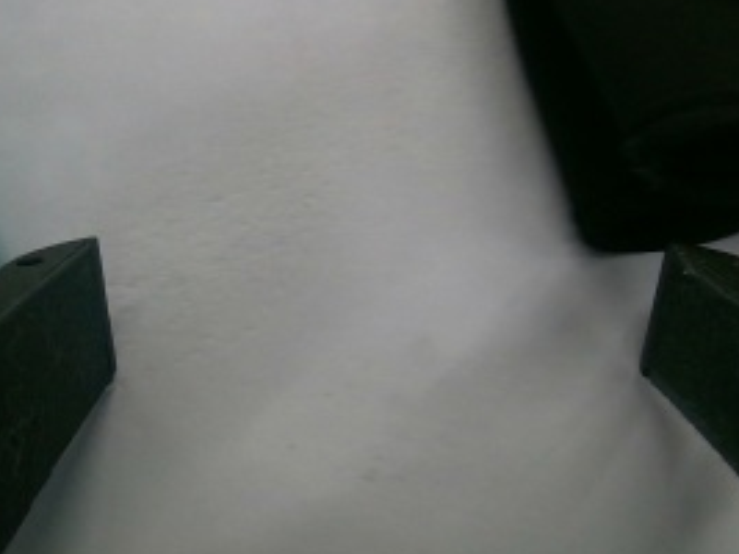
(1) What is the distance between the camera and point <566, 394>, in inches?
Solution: About 4.0 in from the camera.
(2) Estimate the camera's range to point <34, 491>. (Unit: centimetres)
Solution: The depth is 6.8 cm.
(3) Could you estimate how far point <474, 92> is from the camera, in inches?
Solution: Somewhere near 5.0 in.
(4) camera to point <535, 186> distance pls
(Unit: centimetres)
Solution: It's about 11.8 cm away.
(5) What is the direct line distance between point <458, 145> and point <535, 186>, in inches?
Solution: They're about 0.7 in apart.
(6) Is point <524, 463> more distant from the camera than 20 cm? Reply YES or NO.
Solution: NO
